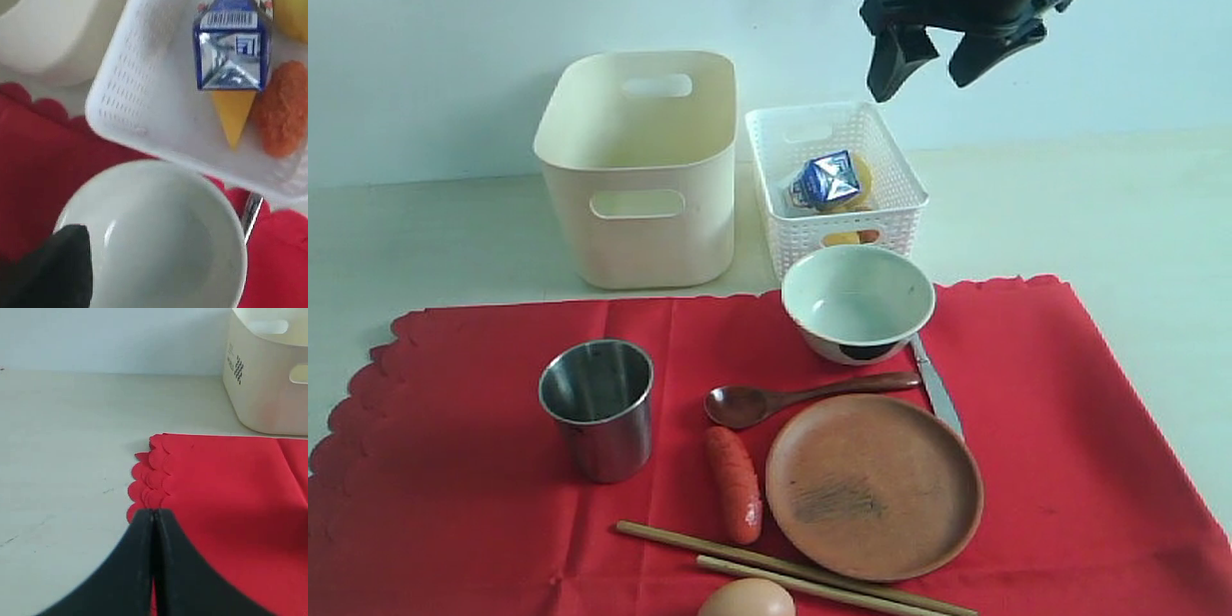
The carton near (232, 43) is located seventeen centimetres from the end effector's fingertips.
